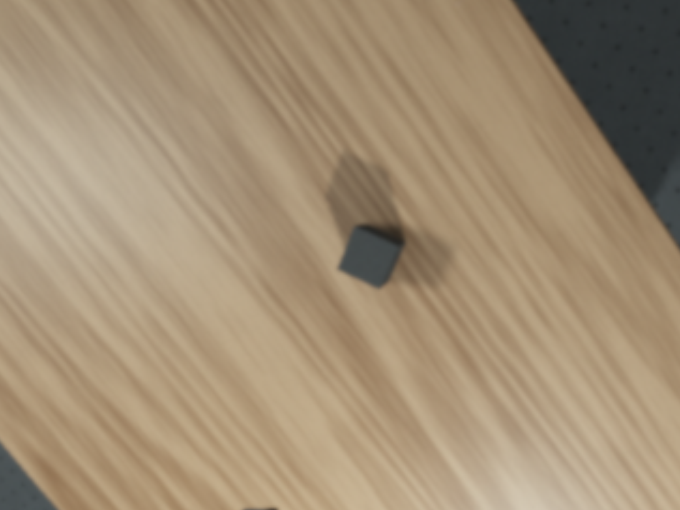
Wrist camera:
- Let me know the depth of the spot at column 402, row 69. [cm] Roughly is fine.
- 34 centimeters
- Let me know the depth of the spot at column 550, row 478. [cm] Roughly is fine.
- 34 centimeters
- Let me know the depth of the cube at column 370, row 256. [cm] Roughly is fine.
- 33 centimeters
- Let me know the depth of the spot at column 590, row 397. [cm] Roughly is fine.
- 33 centimeters
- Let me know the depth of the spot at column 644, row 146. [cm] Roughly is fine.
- 109 centimeters
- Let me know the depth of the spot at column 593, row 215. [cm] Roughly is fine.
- 32 centimeters
